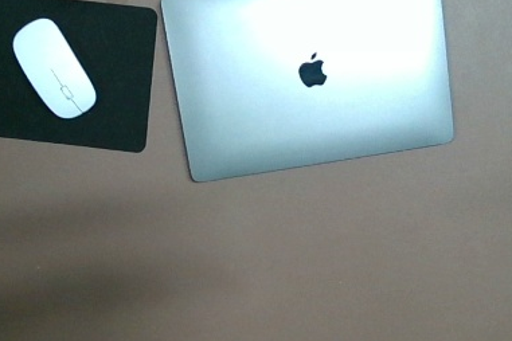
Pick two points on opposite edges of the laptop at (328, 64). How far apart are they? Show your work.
Actual span ~ 30.2 cm
Edge pixels: (176, 89), (445, 46)
Apparent span = sqrt((445 - 176)**2 + (89 - 46)**2) = 272 px
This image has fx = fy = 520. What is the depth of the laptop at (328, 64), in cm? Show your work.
Distance from the camera = focal length * actual span / apparent span = 520 * 30.2 / 272 = 57.7 cm
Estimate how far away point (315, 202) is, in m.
0.607
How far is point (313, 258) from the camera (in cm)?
61.7
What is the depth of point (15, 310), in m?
0.629
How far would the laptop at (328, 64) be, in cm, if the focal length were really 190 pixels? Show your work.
Distance from the camera = focal length * actual span / apparent span = 190 * 30.2 / 272 = 21.1 cm
